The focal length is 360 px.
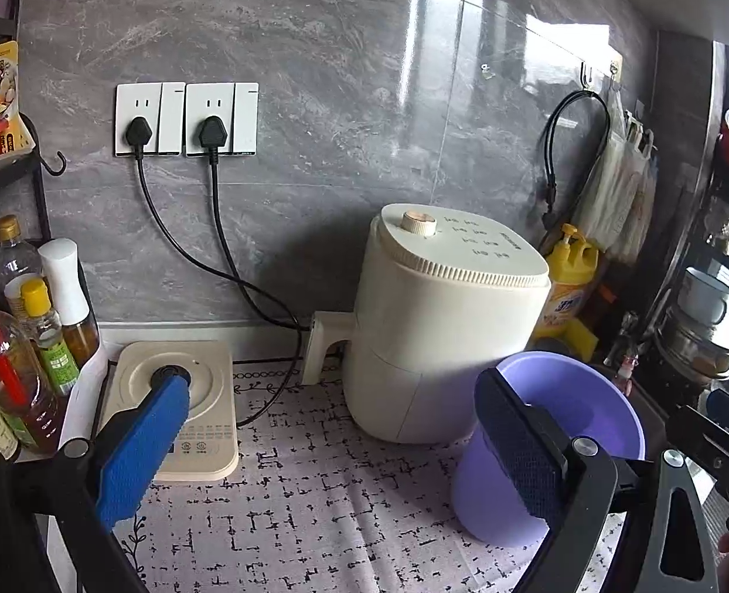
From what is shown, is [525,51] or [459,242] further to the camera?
[525,51]

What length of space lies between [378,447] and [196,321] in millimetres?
319

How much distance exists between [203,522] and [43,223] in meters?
0.409

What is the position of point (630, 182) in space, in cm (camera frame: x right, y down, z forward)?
(53.0, -20.9, 54.0)

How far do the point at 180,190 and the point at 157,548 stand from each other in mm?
418

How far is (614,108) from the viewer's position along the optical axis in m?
0.509

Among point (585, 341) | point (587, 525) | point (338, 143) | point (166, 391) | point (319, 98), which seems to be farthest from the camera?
point (585, 341)

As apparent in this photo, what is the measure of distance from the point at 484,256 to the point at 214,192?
319mm

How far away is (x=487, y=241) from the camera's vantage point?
15.56 inches

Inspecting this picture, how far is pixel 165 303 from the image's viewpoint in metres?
0.466

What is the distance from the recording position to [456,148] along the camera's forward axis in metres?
0.489

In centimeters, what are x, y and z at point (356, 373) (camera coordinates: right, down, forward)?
(-0.9, 9.4, 43.5)

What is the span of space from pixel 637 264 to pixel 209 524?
0.913 meters

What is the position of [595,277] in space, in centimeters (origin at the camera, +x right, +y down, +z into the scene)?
(53.2, -3.5, 70.6)

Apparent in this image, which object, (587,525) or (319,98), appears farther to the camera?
(319,98)

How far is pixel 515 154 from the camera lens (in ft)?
1.733

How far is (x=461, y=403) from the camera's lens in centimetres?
39.9

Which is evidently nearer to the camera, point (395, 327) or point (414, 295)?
point (414, 295)

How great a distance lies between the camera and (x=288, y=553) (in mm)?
295

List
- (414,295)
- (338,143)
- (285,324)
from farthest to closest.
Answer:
(285,324)
(338,143)
(414,295)

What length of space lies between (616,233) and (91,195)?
89.6 cm

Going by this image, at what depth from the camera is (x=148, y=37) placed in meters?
0.274

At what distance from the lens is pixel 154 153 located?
349 millimetres
